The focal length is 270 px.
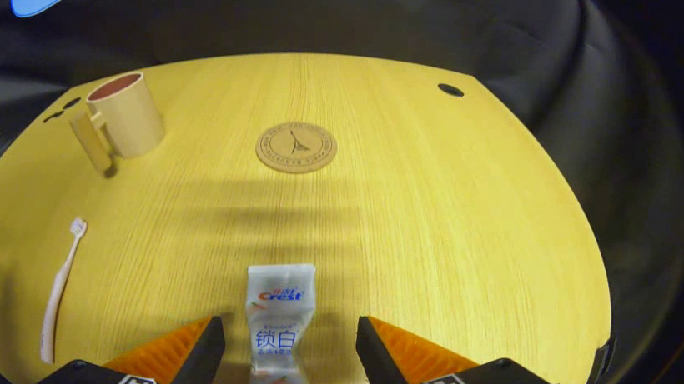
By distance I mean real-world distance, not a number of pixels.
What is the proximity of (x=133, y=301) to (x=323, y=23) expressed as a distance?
580mm

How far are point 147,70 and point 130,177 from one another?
435mm

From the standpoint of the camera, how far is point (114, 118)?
211 millimetres

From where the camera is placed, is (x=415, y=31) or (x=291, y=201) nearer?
(x=291, y=201)

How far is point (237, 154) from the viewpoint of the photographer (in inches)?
10.97

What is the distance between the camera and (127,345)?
124 millimetres

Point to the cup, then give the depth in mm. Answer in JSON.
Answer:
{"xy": [124, 117], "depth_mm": 219}

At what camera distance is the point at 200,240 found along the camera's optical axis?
20.2 cm

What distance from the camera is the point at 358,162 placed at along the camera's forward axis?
289mm

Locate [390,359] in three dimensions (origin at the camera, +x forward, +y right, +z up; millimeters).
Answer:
(94, 25, -81)

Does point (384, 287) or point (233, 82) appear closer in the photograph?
point (384, 287)

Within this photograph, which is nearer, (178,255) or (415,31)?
(178,255)

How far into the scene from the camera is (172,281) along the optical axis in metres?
0.172

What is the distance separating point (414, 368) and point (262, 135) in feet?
0.973

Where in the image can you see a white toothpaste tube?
(274, 300)

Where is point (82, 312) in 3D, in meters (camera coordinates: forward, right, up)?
(0.127, -0.221, -0.121)

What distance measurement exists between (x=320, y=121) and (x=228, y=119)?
0.404ft

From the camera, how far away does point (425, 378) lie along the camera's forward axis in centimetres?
7.6

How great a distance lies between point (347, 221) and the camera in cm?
23.5
